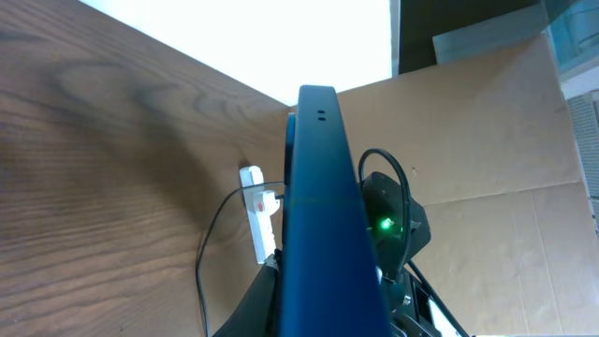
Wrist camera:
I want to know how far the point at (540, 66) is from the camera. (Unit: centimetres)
80.5
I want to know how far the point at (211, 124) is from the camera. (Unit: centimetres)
57.1
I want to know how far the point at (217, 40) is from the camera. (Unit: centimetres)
51.7
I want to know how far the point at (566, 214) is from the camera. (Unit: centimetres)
80.9
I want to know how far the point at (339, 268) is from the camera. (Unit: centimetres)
6.3
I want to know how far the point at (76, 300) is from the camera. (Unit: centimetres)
28.6
